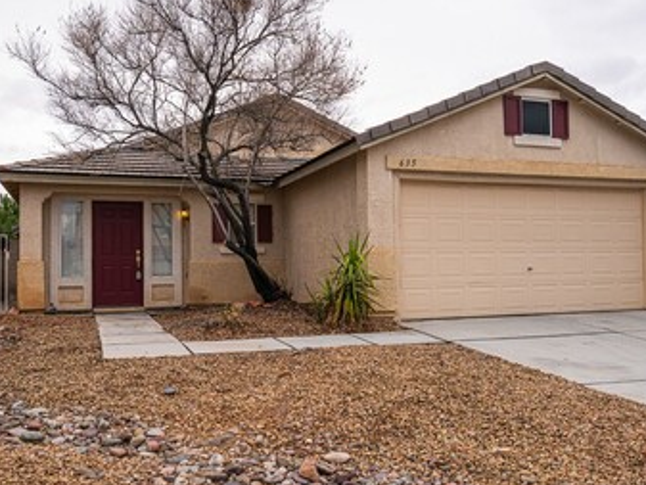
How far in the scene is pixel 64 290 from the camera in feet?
41.7

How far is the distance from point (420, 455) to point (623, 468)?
46.4 inches

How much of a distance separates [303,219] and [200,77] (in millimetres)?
3480

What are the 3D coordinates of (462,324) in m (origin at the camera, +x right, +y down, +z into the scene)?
(2.17, 1.28, 9.58)

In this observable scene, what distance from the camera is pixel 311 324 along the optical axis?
944cm

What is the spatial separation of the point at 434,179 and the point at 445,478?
286 inches

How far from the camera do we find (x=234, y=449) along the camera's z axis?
154 inches

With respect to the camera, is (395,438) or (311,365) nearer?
(395,438)

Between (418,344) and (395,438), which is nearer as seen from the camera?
(395,438)

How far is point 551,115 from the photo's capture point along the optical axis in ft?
35.7

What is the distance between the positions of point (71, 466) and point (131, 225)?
33.7 ft

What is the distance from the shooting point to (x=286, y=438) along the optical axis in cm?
415

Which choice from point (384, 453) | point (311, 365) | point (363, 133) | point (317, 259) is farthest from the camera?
point (317, 259)

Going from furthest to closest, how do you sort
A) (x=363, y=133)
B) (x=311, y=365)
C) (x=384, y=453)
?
(x=363, y=133) → (x=311, y=365) → (x=384, y=453)

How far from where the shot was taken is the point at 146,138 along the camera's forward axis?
39.1 feet

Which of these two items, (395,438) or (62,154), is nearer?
(395,438)

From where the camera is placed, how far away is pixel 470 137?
34.1ft

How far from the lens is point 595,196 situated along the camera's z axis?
11221mm

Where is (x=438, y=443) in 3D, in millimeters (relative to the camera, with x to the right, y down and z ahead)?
(747, 1308, 4008)

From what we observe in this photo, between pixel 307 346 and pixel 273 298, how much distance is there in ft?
15.7

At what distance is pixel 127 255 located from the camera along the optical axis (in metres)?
13.2

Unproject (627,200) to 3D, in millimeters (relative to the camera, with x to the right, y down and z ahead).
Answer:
(5609, -775, 11402)

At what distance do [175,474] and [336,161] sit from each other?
25.7ft
